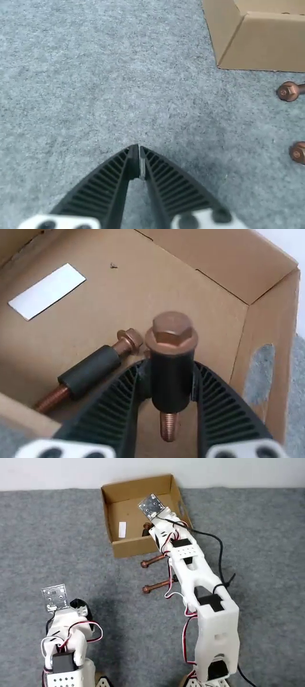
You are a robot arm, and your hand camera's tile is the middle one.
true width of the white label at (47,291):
1.8 cm
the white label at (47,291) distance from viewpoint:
17.6 cm
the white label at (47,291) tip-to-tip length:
4.9 cm
